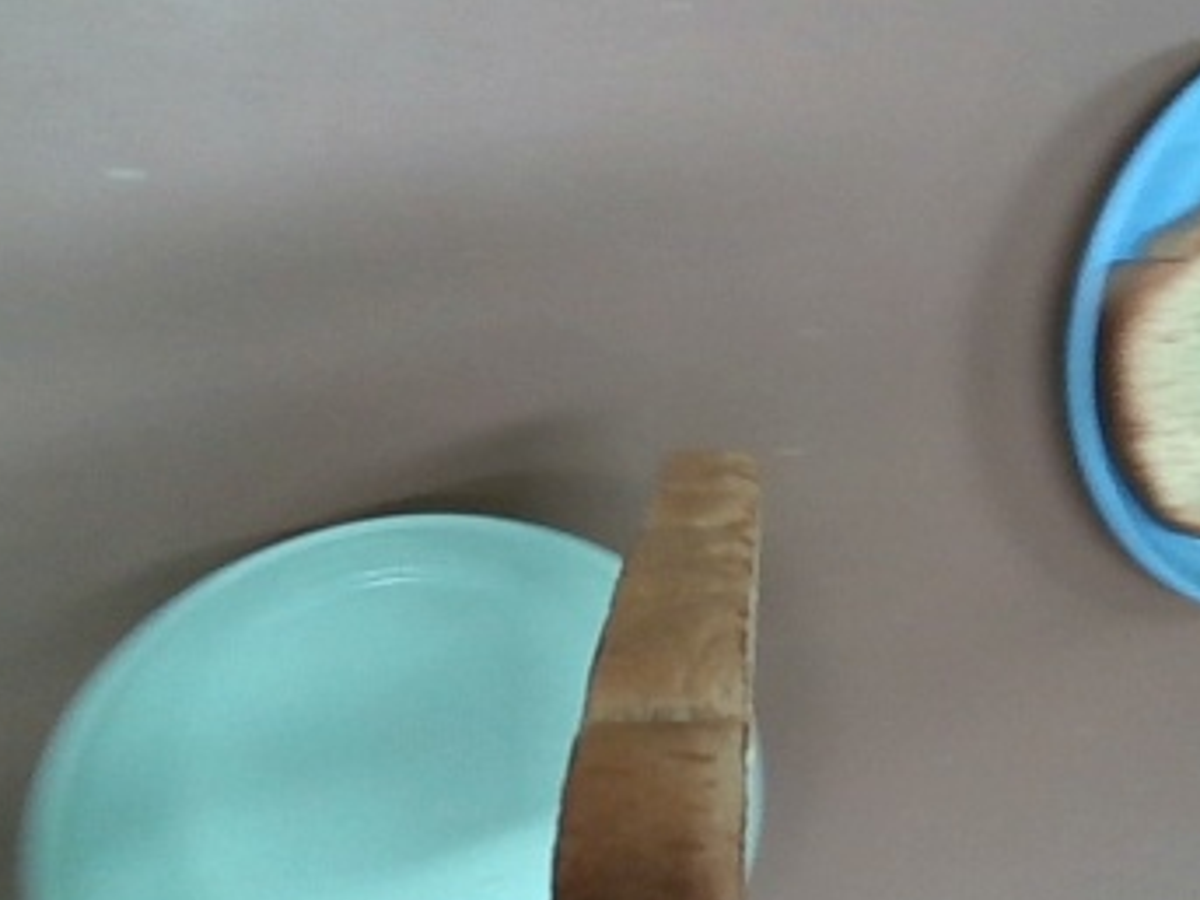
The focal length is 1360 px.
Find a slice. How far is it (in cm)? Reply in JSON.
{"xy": [652, 817], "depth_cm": 13.2}
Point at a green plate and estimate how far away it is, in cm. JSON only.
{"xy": [278, 817], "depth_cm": 39.0}
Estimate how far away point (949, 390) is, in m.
0.428
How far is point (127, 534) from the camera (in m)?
0.360
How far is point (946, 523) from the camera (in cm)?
44.1
